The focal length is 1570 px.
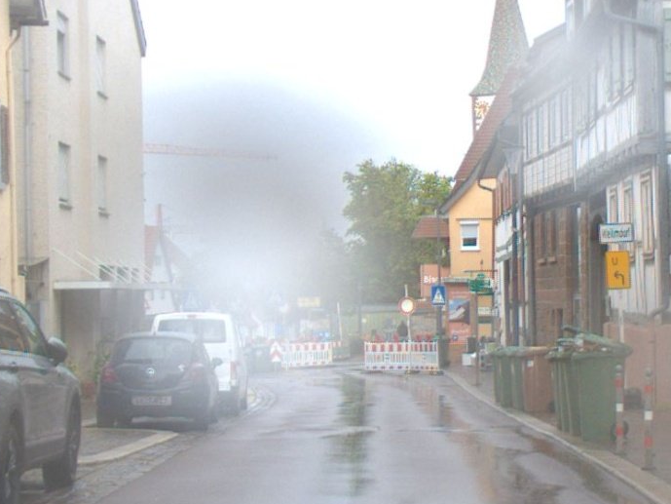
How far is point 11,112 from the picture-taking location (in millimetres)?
30432

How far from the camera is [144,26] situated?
4561 centimetres

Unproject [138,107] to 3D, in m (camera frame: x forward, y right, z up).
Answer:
(45.43, -5.57, 3.91)

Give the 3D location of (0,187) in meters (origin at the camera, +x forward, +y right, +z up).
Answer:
(29.36, -6.12, 1.11)

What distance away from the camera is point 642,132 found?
2617 cm

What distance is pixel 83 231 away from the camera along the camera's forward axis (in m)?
37.7

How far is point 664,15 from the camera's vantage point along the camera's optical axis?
25945 millimetres

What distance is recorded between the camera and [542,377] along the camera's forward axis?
26811mm

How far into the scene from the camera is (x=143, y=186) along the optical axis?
4575cm

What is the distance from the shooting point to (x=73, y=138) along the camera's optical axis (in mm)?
36661

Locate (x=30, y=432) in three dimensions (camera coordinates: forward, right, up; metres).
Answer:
(11.43, -2.18, -1.23)

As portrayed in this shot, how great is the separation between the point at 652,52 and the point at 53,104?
14191mm

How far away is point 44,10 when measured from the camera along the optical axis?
103 ft

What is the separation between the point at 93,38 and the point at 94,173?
10.1 feet
